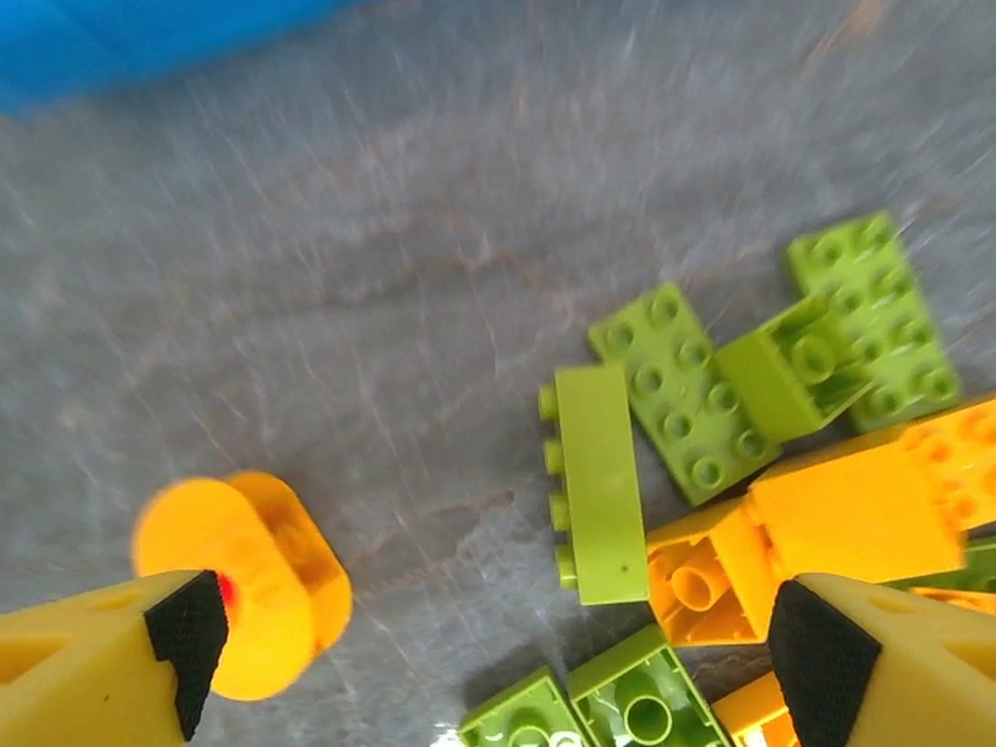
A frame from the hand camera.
Question: Where should a robot be, left or right of the orange brick at (x=713, y=582), to pull it away from the side edge of the picture it's nearest?
Answer: left

Question: If the gripper was sweeping leftward in the camera view to line up with the orange brick at (x=713, y=582) and stopped now, which describes its error, overshot or stopped short?
Answer: overshot

